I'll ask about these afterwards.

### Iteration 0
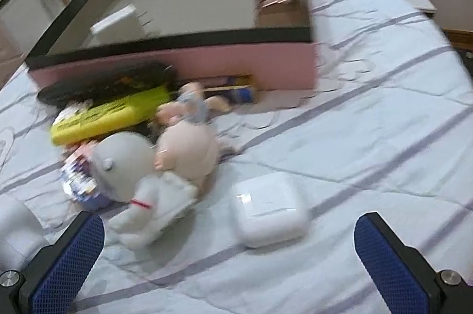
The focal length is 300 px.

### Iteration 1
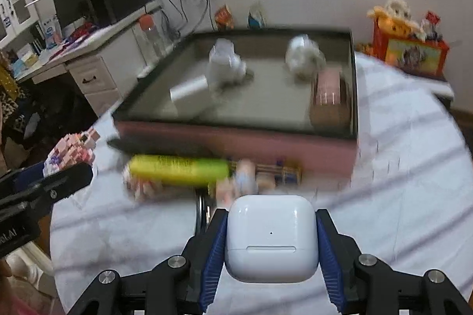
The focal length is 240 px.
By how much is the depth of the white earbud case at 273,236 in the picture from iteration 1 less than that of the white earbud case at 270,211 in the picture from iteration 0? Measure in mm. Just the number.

65

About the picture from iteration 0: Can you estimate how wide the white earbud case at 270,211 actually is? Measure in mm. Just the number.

41

